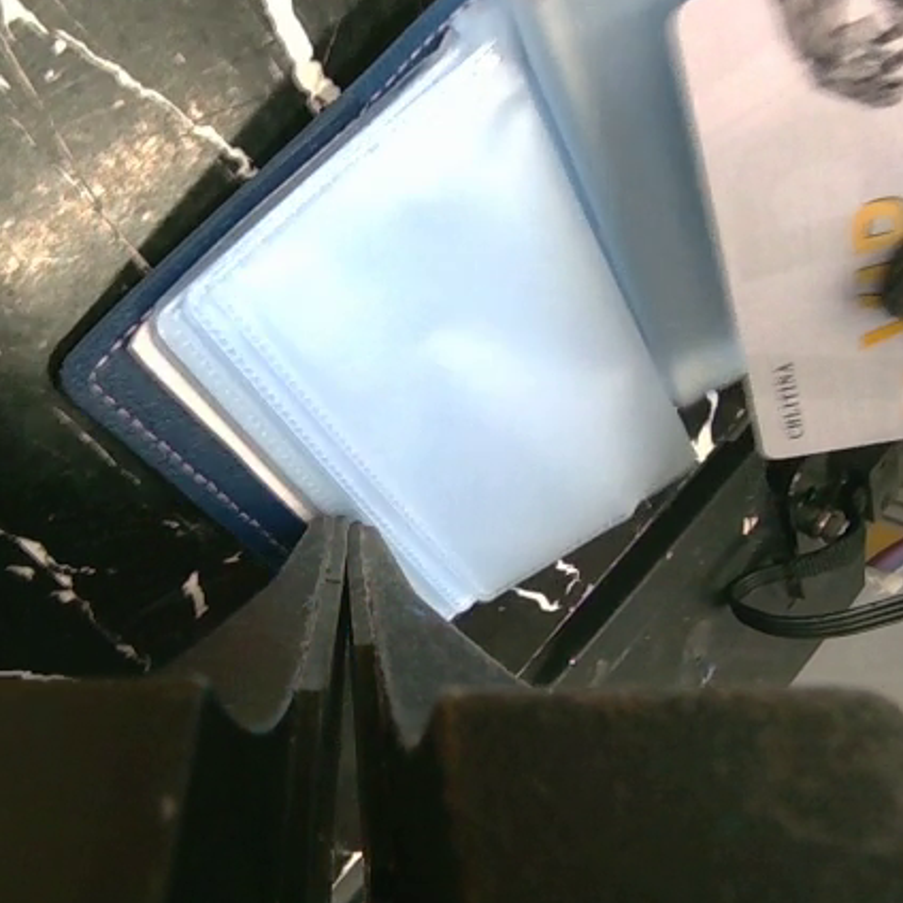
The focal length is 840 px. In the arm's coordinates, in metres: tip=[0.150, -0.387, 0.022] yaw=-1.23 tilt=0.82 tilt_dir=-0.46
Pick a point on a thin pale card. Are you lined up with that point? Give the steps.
Thin pale card: at (869, 75)
Spot straight below the gripper: (323, 528)
Gap right in the picture ≈ 0.043 m
Gap up in the picture ≈ 0.076 m
Picture right, in the arm's axes = (cos(yaw), sin(yaw)) = (cos(-1.23), sin(-1.23)) = (0.334, -0.942)
Picture up, in the arm's axes = (-sin(yaw), cos(yaw)) = (0.942, 0.334)
Move = gap right * picture right + gap up * picture up = 0.043 * (0.334, -0.942) + 0.076 * (0.942, 0.334) = (0.086, -0.015) m
Target = tip + move = (0.150, -0.387) + (0.086, -0.015) = (0.236, -0.402) m
Length of the move = sqrt(0.086^2 + (-0.015)^2) = 0.087 m
Lined up (within 0.02 m)? 0.087 >= 0.02, so no
